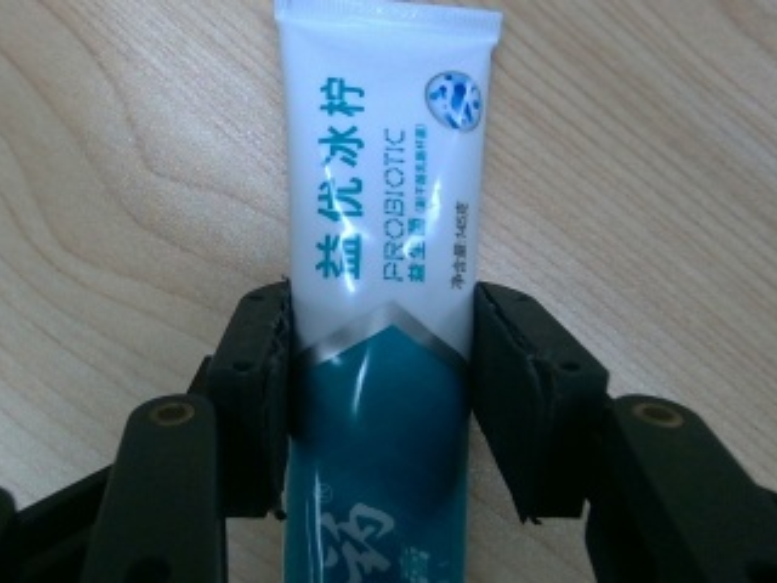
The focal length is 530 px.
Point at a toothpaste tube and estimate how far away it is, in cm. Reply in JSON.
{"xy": [384, 59], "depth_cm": 8.5}
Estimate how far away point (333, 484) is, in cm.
7.8
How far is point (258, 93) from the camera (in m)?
0.113
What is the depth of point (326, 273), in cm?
8.3
